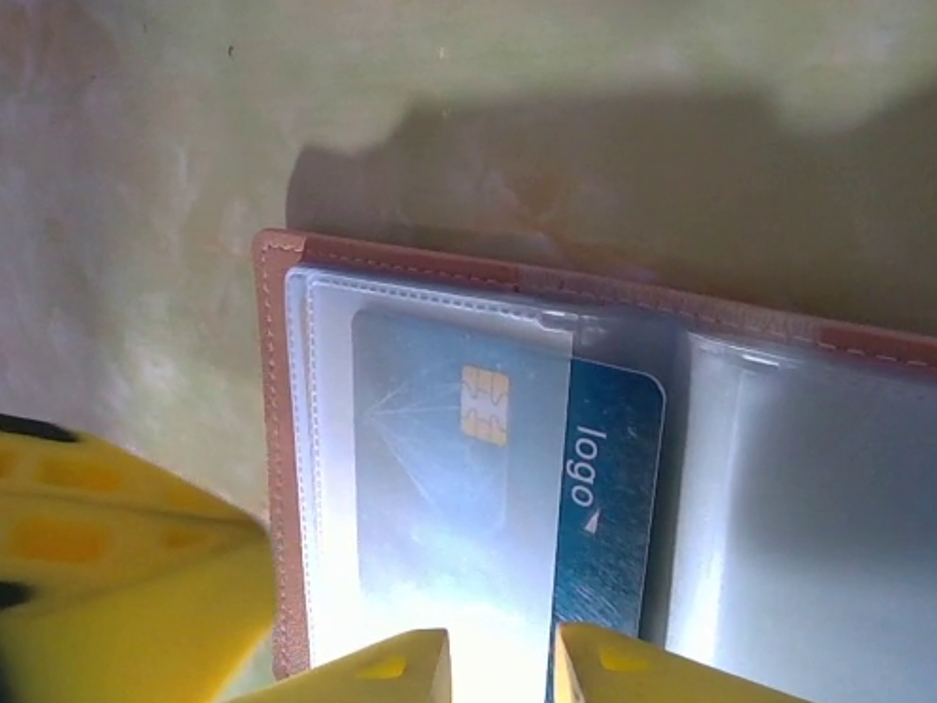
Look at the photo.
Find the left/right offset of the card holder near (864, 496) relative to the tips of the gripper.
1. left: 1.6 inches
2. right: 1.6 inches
2
